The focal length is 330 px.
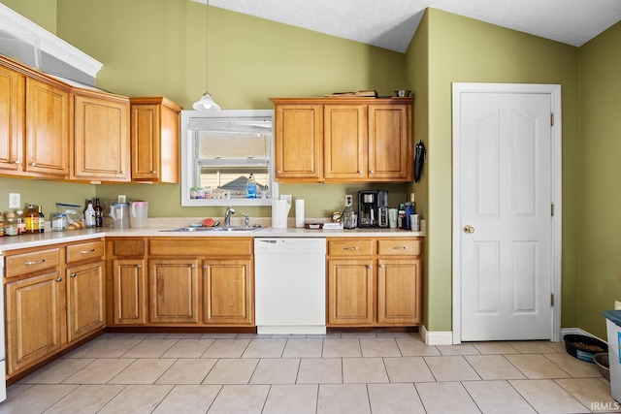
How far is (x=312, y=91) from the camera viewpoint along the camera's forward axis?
11.3 ft

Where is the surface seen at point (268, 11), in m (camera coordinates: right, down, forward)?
(-0.42, -1.97, 3.27)

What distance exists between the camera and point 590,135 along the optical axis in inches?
104

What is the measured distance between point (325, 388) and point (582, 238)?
245 cm

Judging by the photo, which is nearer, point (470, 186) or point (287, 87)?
point (470, 186)

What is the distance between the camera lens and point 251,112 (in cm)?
346

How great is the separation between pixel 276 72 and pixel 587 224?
317 cm

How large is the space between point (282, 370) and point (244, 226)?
62.0 inches

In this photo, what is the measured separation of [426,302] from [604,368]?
3.81ft

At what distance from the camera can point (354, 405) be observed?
1.87 meters

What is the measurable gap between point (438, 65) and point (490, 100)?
1.71 ft

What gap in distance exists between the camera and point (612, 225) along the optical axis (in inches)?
96.5

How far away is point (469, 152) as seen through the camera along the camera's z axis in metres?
2.70

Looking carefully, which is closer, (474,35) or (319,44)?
(474,35)

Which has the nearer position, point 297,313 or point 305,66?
point 297,313

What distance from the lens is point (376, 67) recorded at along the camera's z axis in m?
3.45

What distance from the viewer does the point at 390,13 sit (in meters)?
2.83

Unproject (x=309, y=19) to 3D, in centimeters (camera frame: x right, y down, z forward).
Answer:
(-1, -186, 324)

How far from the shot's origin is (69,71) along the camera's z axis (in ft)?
10.6

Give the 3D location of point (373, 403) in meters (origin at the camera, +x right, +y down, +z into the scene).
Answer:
(0.36, 1.14, 1.89)

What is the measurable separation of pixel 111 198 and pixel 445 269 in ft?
11.3
